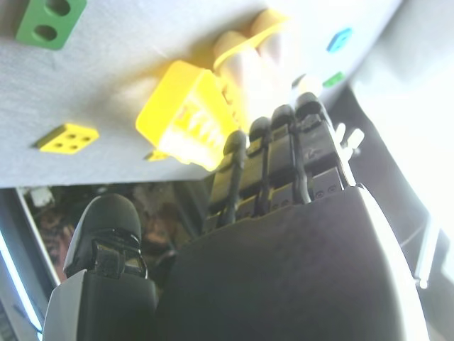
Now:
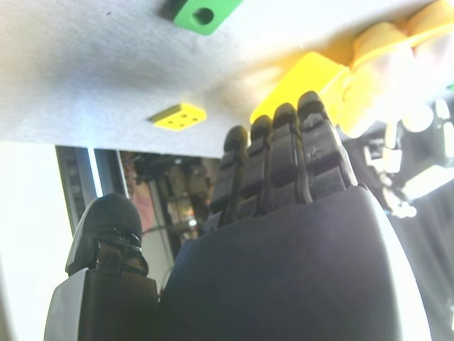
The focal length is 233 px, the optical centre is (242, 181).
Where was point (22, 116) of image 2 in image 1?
out of view
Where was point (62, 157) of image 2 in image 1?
out of view
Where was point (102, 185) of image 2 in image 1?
[4, 234]
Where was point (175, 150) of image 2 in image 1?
[83, 180]
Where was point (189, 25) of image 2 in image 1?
[35, 42]
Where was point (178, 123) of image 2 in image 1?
[69, 146]
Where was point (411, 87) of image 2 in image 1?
[265, 79]
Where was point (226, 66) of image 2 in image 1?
[97, 80]
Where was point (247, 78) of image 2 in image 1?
[126, 91]
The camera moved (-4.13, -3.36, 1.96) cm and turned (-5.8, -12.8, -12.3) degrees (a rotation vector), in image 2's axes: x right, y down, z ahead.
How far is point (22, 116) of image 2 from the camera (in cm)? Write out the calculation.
Match in image 1: out of view, so can't triangulate
Depth by eye ~ 17.2 cm
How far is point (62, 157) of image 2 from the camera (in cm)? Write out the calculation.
Match in image 1: out of view, so can't triangulate
Depth by eye ~ 37.1 cm
